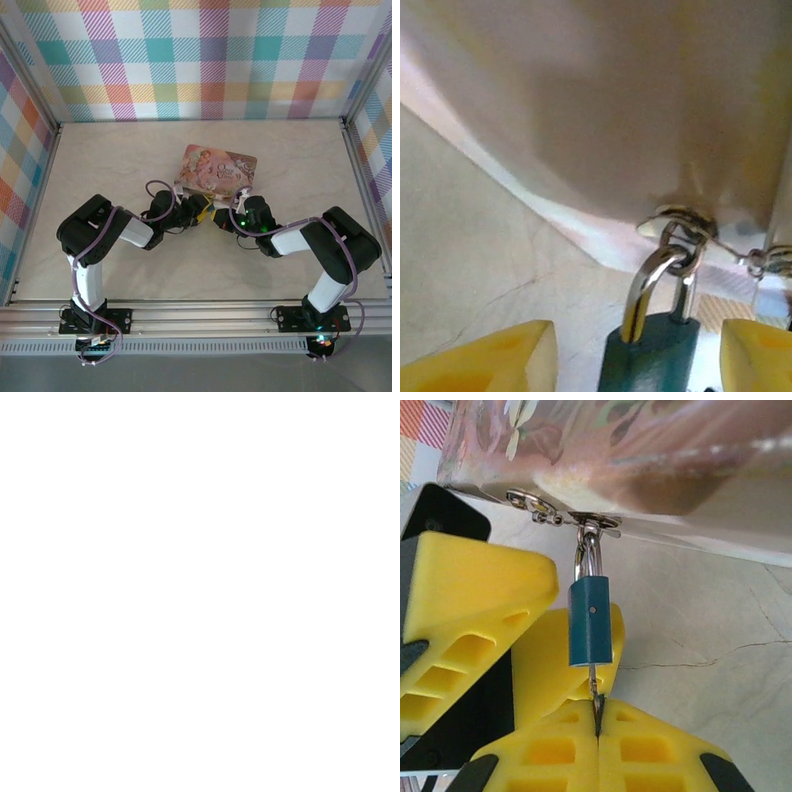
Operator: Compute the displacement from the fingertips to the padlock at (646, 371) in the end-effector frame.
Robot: 0.1 inches to the right, 0.1 inches down and 0.2 inches back.
